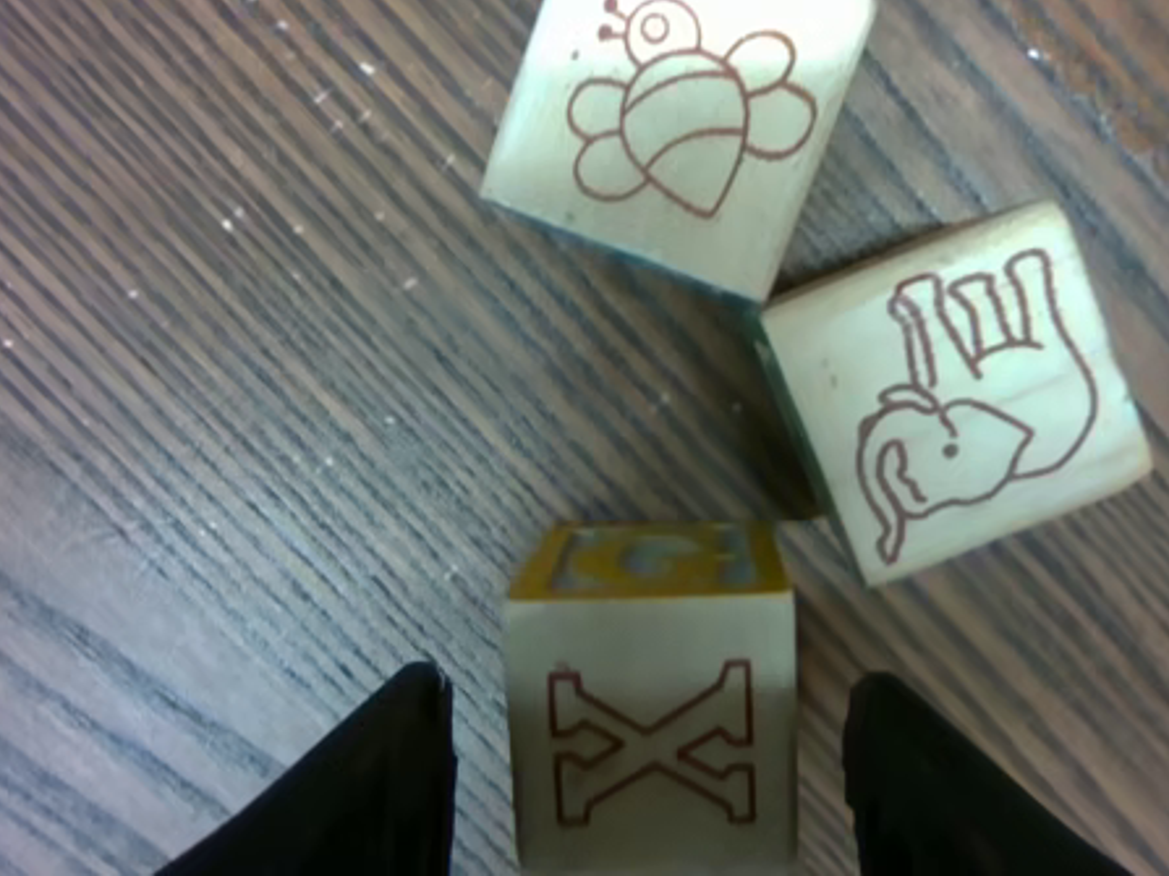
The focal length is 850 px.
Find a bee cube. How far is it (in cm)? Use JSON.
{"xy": [696, 37], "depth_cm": 7.8}
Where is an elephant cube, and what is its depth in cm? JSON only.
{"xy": [934, 354], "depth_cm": 8.1}
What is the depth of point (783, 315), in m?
0.081
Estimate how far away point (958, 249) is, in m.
0.080
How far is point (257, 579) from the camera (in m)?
0.116
